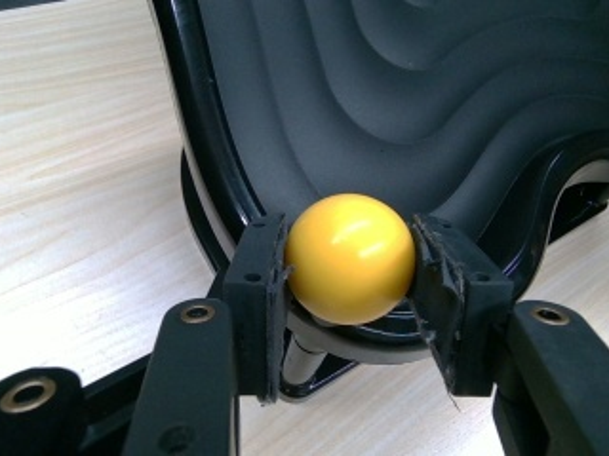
Checking: how far is the yellow knob at (351, 257) from my camera right now? Report lengths in inches. approx. 3.6 inches
camera-to-spot at pixel (263, 137) minus camera-to-spot at pixel (415, 247)? Report lengths in inches. approx. 1.8 inches
The spot at pixel (155, 329) or the spot at pixel (339, 54), which one's closer? the spot at pixel (339, 54)
Tell me the distance from the viewpoint to the spot at pixel (311, 67). Report lengths in inches. approx. 6.4 inches
From the camera's viewpoint, is the spot at pixel (219, 384) closer in than the spot at pixel (75, 360)? Return a boolean. true
distance the spot at pixel (415, 247) and the yellow knob at (351, 257)
Report lengths in inches. approx. 0.7 inches
